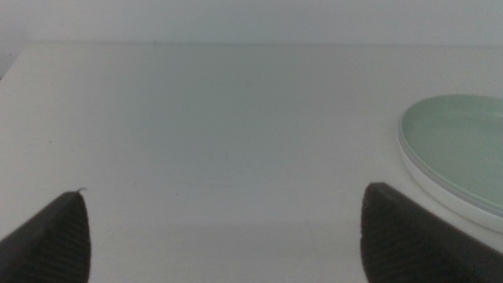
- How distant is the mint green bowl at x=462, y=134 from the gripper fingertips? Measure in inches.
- About 15.7 in
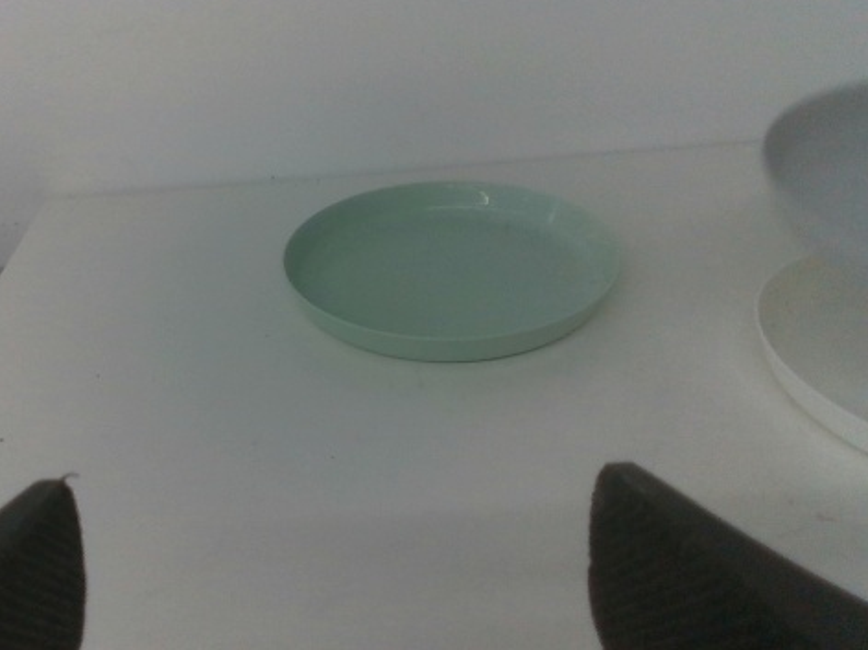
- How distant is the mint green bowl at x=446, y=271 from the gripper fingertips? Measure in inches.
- About 14.7 in
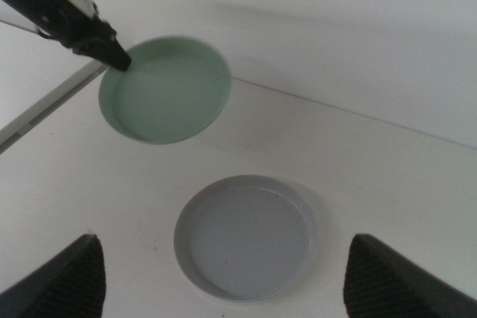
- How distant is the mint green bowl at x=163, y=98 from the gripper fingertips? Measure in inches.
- About 17.3 in
